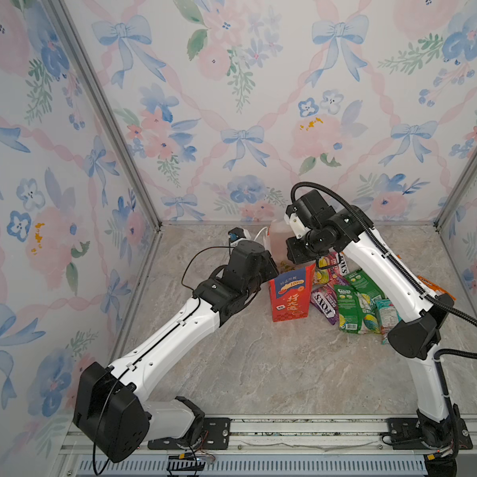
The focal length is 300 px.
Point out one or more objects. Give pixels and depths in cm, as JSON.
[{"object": "green lime snack bag", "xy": [349, 309], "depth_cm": 93.5}, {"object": "purple Fox's candy bag", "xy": [326, 299], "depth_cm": 96.9}]
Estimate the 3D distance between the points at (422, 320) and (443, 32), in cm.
75.6
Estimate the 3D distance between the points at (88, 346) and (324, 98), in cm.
99.0
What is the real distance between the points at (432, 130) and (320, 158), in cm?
36.7
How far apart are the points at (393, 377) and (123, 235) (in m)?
0.982
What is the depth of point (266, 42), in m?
0.788
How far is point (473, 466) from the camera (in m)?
0.726
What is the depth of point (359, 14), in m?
0.741
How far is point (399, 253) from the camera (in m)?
1.137
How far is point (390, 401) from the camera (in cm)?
80.8
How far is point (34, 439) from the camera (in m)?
0.655
